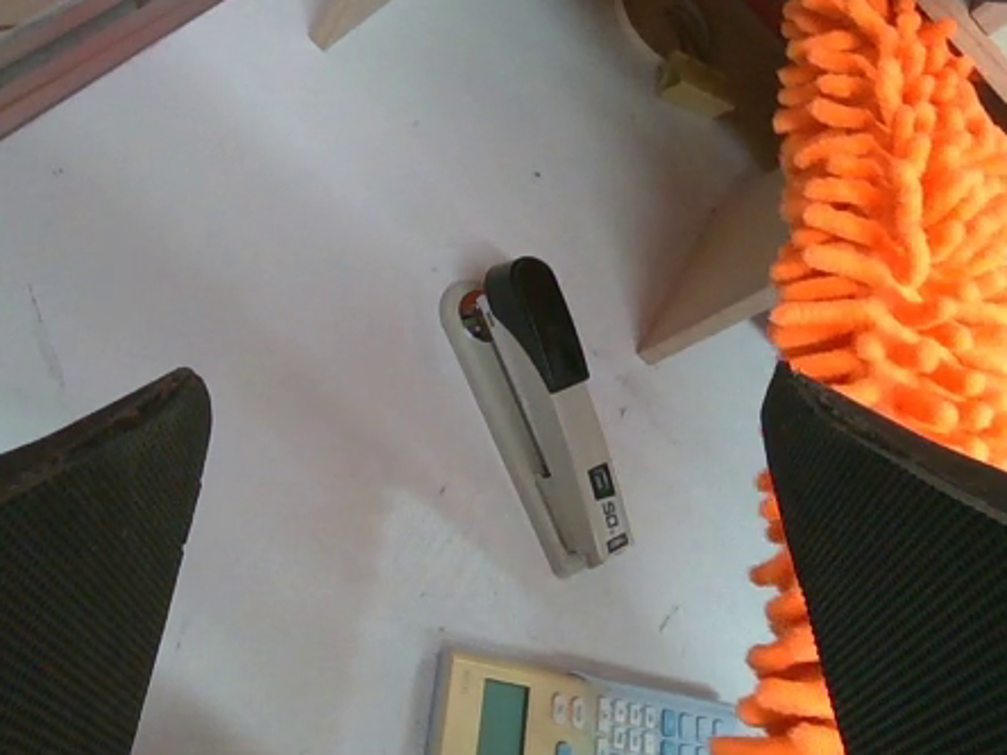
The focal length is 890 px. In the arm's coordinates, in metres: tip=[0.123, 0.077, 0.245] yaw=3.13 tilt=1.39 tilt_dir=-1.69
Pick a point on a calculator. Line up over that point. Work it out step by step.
Calculator: pixel (536, 747)
Spot straight below the gripper: (147, 586)
Error right in the image ≈ 0.163 m
Error up in the image ≈ -0.053 m
Image right, in the arm's axes = (cos(yaw), sin(yaw)) = (cos(3.13), sin(3.13)) = (-1.000, 0.012)
Image up, in the arm's axes = (-sin(yaw), cos(yaw)) = (-0.012, -1.000)
Move = error right × image right + error up × image up = 0.163 × (-1.000, 0.012) + (-0.053) × (-0.012, -1.000) = (-0.162, 0.055) m
Goal = tip + move = (0.123, 0.077) + (-0.162, 0.055) = (-0.039, 0.132) m
Length of the move = √((-0.162)² + 0.055²) = 0.171 m
Lined up already (within 0.02 m)? 0.171 ≥ 0.02, so no
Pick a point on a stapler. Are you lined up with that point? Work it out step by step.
Stapler: pixel (506, 323)
Spot straight below the gripper: (147, 586)
Error right in the image ≈ 0.131 m
Error up in the image ≈ 0.124 m
Image right, in the arm's axes = (cos(yaw), sin(yaw)) = (cos(3.13), sin(3.13)) = (-1.000, 0.012)
Image up, in the arm's axes = (-sin(yaw), cos(yaw)) = (-0.012, -1.000)
Move = error right × image right + error up × image up = 0.131 × (-1.000, 0.012) + 0.124 × (-0.012, -1.000) = (-0.132, -0.122) m
Goal = tip + move = (0.123, 0.077) + (-0.132, -0.122) = (-0.009, -0.045) m
Length of the move = √((-0.132)² + (-0.122)²) = 0.180 m
Lined up (within 0.02 m)? 0.180 ≥ 0.02, so no
